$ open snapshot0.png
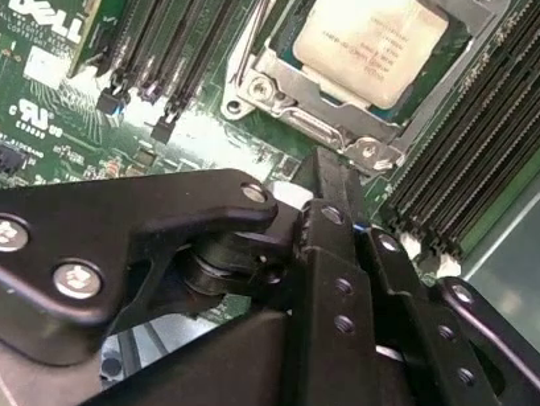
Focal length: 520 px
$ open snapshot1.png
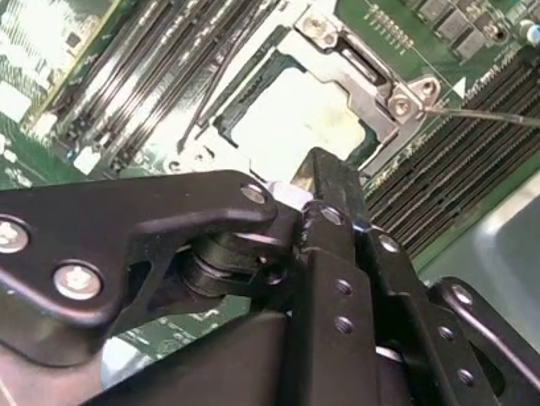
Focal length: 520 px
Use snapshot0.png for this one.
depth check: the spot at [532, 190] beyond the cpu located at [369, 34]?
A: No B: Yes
B: Yes
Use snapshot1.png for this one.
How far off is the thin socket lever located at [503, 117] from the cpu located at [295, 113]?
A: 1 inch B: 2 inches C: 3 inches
C: 3 inches
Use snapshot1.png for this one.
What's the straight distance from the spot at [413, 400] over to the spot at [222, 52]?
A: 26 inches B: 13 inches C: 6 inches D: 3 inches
C: 6 inches
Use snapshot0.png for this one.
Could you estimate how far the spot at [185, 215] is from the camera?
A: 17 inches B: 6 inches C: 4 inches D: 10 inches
C: 4 inches
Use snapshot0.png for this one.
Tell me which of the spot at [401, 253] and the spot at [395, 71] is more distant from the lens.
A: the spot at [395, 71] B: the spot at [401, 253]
A: the spot at [395, 71]
